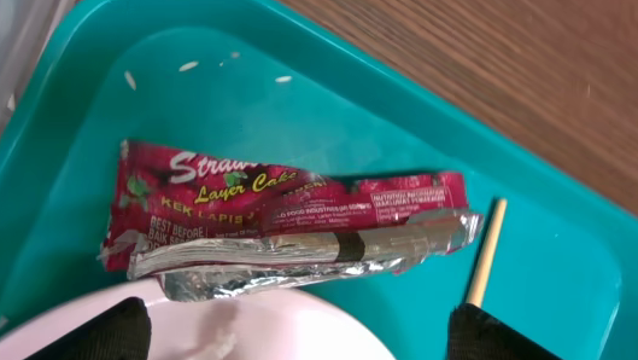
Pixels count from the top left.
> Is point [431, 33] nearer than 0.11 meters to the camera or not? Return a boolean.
false
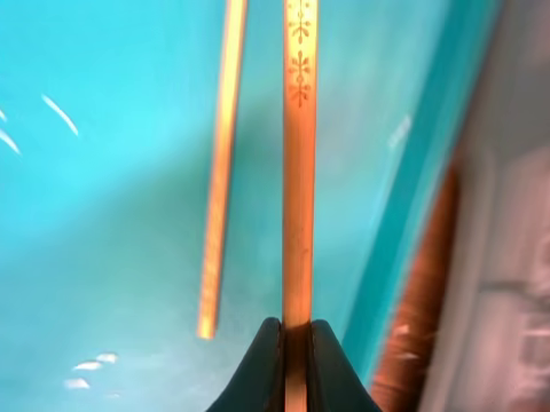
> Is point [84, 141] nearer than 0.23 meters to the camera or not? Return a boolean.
true
